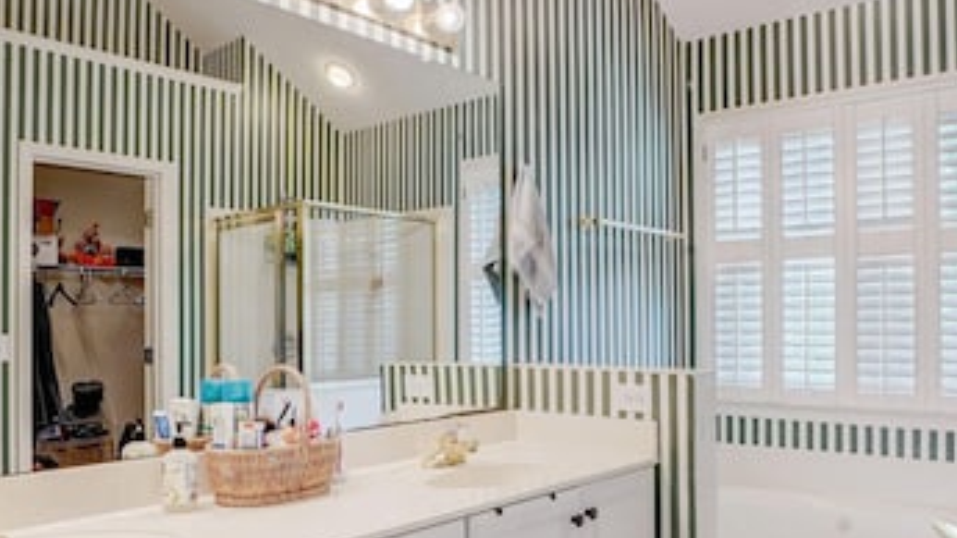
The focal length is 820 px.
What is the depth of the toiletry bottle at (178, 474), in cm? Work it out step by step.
Opposite edges: (178, 438), (179, 511)
Physical size ≈ 15.3 cm
Size in pixels = √((179 - 178)² + (511 - 438)²) = 73 px
Distance = focal length × physical size / size in pixels = 820 × 15.3 / 73 = 171.9 cm
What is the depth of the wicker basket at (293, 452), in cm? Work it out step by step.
Opposite edges: (274, 365), (274, 505)
Physical size ≈ 30.3 cm
Size in pixels = 505 - 365 = 140 px
Distance = focal length × physical size / size in pixels = 820 × 30.3 / 140 = 177.5 cm
